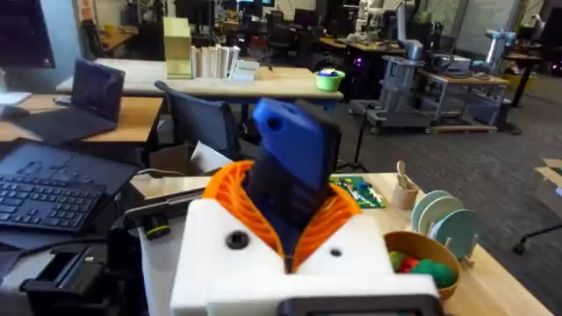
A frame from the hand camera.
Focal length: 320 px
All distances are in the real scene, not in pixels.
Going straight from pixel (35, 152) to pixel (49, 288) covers 2.2 ft.
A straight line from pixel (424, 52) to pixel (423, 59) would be 0.4 ft long.
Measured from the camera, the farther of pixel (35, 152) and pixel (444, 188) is pixel (444, 188).
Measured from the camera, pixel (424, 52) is 13.6 ft away.
